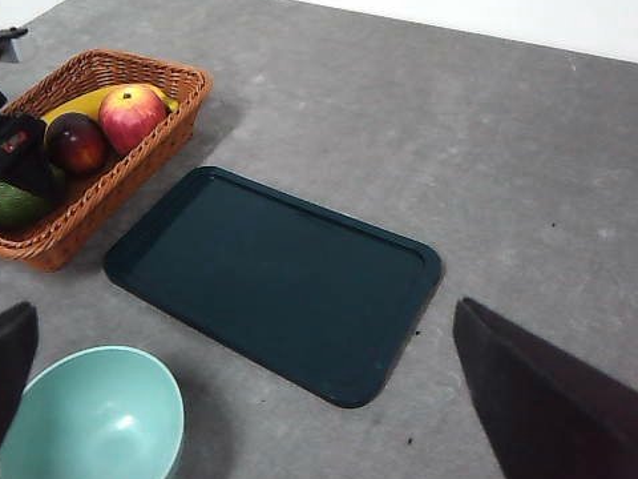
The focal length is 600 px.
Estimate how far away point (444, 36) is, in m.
0.773
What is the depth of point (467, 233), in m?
0.527
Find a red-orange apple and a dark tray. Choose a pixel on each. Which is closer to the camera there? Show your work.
Red-orange apple: at (130, 109), depth: about 60.0 cm
Dark tray: at (310, 290), depth: about 49.5 cm
Depths: 49.5 < 60.0
Answer: dark tray
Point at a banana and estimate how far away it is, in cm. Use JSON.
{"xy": [89, 103], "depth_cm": 65.2}
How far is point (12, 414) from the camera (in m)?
0.113
